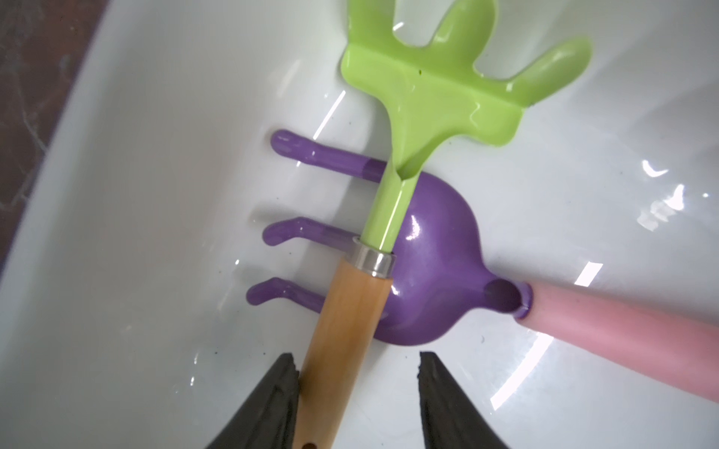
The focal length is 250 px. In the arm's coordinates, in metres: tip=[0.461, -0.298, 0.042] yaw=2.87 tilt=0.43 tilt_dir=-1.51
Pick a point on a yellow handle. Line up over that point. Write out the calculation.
Yellow handle: at (358, 293)
Where the gripper would land: (358, 365)
Error right in the image: about 0.000 m
Error up in the image: about 0.027 m
Image right, in the arm's axes = (cos(yaw), sin(yaw)) = (cos(2.87), sin(2.87)) = (-0.963, 0.268)
Image up, in the arm's axes = (-sin(yaw), cos(yaw)) = (-0.268, -0.963)
Move = error right * image right + error up * image up = 0.000 * (-0.963, 0.268) + 0.027 * (-0.268, -0.963) = (-0.007, -0.026) m
Goal = tip + move = (0.461, -0.298) + (-0.007, -0.026) = (0.454, -0.324) m
Length of the move = sqrt((-0.007)^2 + (-0.026)^2) = 0.027 m
Already lined up (within 0.02 m)? 0.027 >= 0.02, so no
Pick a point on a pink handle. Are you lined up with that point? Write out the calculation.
Pink handle: at (625, 337)
Where the gripper would land: (358, 365)
Error right in the image: about 0.093 m
Error up in the image: about 0.013 m
Image right, in the arm's axes = (cos(yaw), sin(yaw)) = (cos(2.87), sin(2.87)) = (-0.963, 0.268)
Image up, in the arm's axes = (-sin(yaw), cos(yaw)) = (-0.268, -0.963)
Move = error right * image right + error up * image up = 0.093 * (-0.963, 0.268) + 0.013 * (-0.268, -0.963) = (-0.093, 0.012) m
Goal = tip + move = (0.461, -0.298) + (-0.093, 0.012) = (0.368, -0.286) m
Length of the move = sqrt((-0.093)^2 + 0.012^2) = 0.094 m
Lined up (within 0.02 m)? 0.094 >= 0.02, so no
